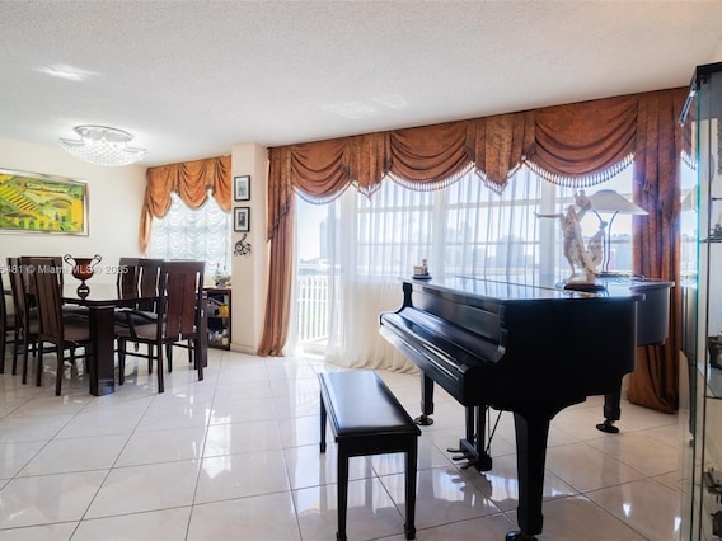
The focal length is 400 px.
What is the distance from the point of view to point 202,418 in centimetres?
290

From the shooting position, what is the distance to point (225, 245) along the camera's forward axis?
5.46 meters

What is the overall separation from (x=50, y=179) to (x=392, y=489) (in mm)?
5378

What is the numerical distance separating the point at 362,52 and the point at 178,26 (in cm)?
106

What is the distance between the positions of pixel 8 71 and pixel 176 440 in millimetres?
2844

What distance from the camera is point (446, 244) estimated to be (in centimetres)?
387

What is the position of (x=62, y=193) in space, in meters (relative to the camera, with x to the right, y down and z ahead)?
(-3.69, -0.96, 5.09)

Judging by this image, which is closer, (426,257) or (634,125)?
(634,125)

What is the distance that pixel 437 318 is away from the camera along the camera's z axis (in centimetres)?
227

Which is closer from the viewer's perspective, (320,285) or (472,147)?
(472,147)

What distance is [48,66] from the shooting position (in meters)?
2.83

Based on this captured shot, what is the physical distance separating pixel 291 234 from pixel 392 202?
1289mm

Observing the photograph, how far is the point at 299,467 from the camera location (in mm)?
2226

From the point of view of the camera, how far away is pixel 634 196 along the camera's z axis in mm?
3074

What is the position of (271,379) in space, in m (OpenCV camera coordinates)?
(-0.84, 1.03, 3.82)

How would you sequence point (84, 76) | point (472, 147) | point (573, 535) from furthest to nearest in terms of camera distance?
1. point (472, 147)
2. point (84, 76)
3. point (573, 535)

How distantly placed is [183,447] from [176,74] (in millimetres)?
2511

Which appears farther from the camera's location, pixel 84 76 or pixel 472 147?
pixel 472 147

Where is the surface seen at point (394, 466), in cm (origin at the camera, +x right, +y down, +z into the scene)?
(19, 110, 225)

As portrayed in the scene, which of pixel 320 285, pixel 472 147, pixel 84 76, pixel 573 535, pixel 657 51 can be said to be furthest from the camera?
pixel 320 285

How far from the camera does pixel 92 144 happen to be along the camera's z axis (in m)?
3.68

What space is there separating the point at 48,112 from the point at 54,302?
1.80m

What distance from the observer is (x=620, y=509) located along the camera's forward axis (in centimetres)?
184
